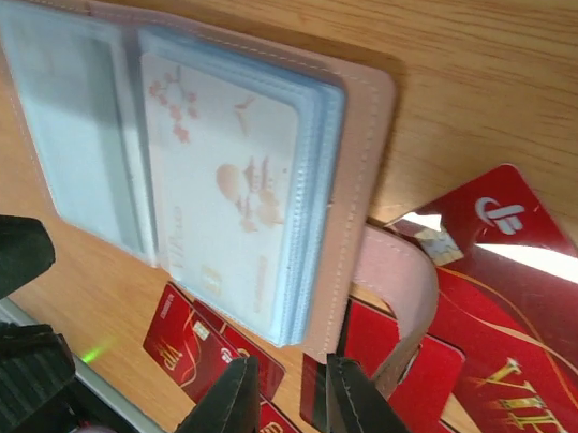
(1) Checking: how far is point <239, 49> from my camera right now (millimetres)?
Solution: 112
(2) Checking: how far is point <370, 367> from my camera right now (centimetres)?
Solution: 14.4
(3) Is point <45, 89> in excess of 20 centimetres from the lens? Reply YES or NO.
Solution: NO
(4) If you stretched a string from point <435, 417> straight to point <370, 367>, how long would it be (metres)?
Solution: 0.026
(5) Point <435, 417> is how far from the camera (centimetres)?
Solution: 13.6
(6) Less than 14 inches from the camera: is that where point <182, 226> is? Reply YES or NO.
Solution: YES
